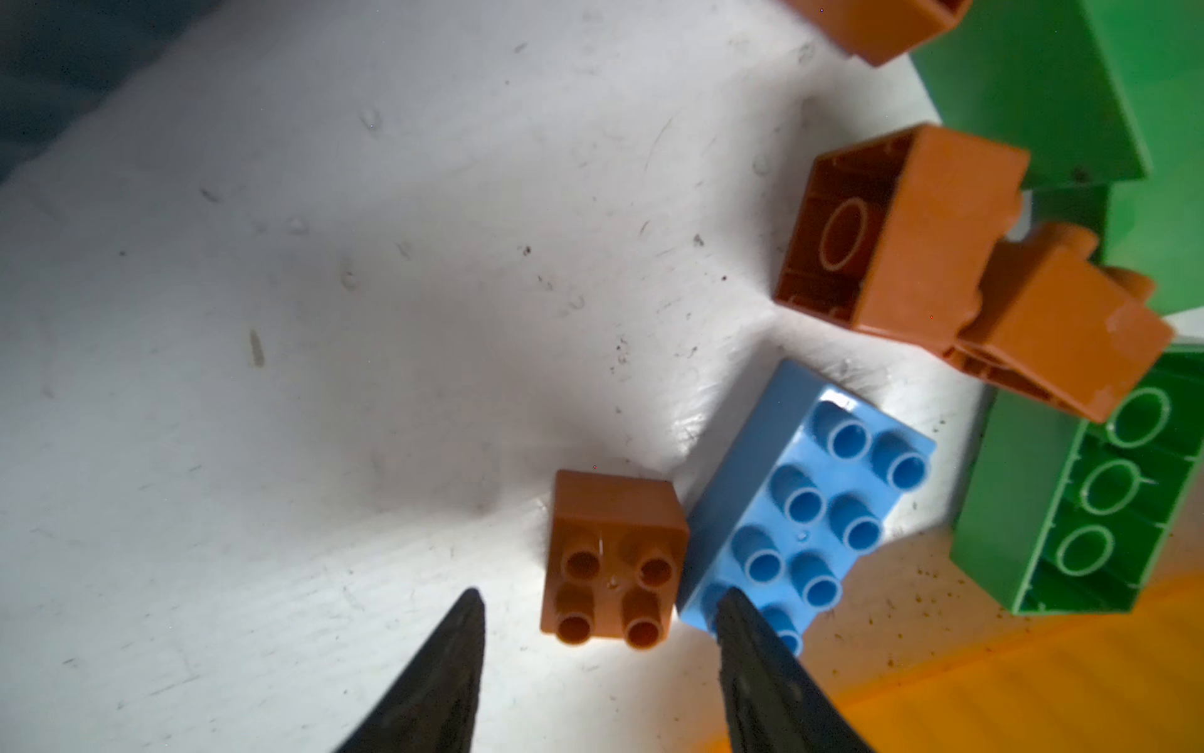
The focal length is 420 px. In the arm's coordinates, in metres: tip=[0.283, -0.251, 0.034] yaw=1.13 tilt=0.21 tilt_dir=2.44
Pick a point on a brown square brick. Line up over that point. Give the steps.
Brown square brick: pixel (612, 554)
Where the gripper would land: (595, 600)
Error right in the picture ≈ 0.004 m
Error up in the picture ≈ 0.010 m
Picture right, in the arm's axes = (cos(yaw), sin(yaw)) = (cos(1.13), sin(1.13)) = (0.427, 0.904)
Picture up, in the arm's axes = (-sin(yaw), cos(yaw)) = (-0.904, 0.427)
Move = error right × picture right + error up × picture up = 0.004 × (0.427, 0.904) + 0.010 × (-0.904, 0.427) = (-0.007, 0.008) m
Target = tip + move = (0.283, -0.251) + (-0.007, 0.008) = (0.276, -0.243) m
Length of the move = √((-0.007)² + 0.008²) = 0.011 m
Lined up before the move (within 0.02 m)? 0.011 < 0.02, so yes
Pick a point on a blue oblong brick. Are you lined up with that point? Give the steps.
Blue oblong brick: pixel (807, 496)
Where the gripper would land: (595, 600)
Error right in the picture ≈ 0.048 m
Error up in the picture ≈ 0.023 m
Picture right, in the arm's axes = (cos(yaw), sin(yaw)) = (cos(1.13), sin(1.13)) = (0.427, 0.904)
Picture up, in the arm's axes = (-sin(yaw), cos(yaw)) = (-0.904, 0.427)
Move = error right × picture right + error up × picture up = 0.048 × (0.427, 0.904) + 0.023 × (-0.904, 0.427) = (0.000, 0.053) m
Target = tip + move = (0.283, -0.251) + (0.000, 0.053) = (0.283, -0.198) m
Length of the move = √(0.000² + 0.053²) = 0.053 m
Lined up (within 0.02 m)? 0.053 ≥ 0.02, so no
